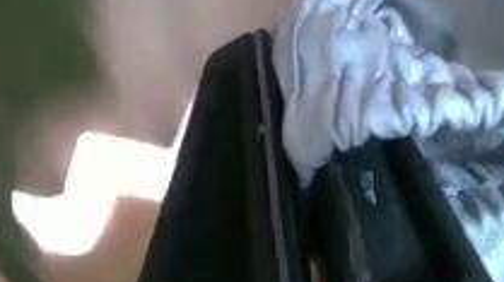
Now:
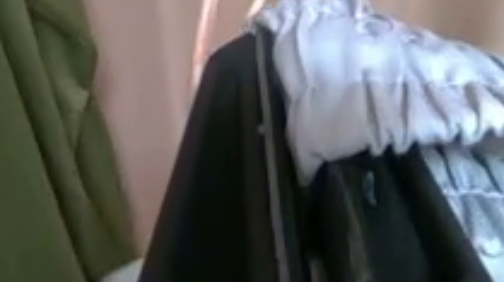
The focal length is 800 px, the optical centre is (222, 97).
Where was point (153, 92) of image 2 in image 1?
out of view
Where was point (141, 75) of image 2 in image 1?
out of view
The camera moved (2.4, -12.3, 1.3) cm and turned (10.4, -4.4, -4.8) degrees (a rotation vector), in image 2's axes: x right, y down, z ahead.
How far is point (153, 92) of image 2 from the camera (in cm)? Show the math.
Match in image 1: out of view, so can't triangulate
Depth by eye ≈ 78.7 cm
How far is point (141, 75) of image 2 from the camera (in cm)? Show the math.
Match in image 1: out of view, so can't triangulate
Depth by eye ≈ 77.1 cm
